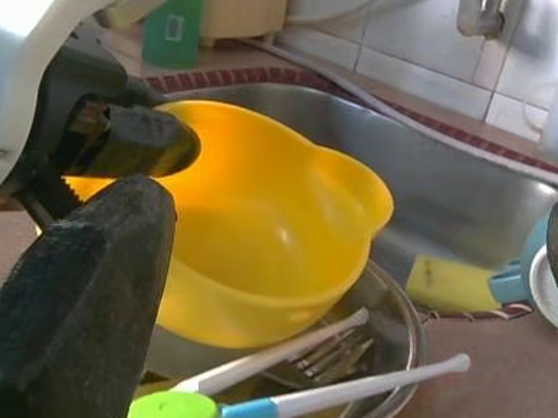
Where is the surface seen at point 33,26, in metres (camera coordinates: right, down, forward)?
(-0.053, -0.040, 0.127)

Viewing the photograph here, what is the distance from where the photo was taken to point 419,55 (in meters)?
0.68

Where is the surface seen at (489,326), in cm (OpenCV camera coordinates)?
(11.1, 6.2, 30.1)

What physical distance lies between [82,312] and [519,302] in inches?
12.27

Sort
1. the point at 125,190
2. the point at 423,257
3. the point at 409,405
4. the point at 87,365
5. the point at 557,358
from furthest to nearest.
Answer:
the point at 423,257 > the point at 557,358 > the point at 409,405 > the point at 125,190 > the point at 87,365

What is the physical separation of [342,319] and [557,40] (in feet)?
1.55

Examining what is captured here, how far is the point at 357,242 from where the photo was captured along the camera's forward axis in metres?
0.25

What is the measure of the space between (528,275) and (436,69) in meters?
0.43

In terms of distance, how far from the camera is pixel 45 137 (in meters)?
0.15

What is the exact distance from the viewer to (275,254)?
0.27 metres

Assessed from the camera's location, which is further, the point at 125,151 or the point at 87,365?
the point at 125,151

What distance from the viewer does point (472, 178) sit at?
584mm

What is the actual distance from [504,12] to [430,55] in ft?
0.32

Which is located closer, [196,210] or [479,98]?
[196,210]

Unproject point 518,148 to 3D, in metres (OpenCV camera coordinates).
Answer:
(0.250, -0.063, 0.585)

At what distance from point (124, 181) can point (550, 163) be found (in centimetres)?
54.8

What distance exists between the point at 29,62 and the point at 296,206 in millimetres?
169

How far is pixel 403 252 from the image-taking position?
0.65 meters

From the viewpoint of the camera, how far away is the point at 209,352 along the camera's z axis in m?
0.21

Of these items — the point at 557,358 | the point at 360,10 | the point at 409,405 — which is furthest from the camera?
the point at 360,10

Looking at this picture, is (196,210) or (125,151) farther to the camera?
(196,210)

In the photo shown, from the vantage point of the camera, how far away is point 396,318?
0.869 ft

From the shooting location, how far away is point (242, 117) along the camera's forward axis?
0.866ft
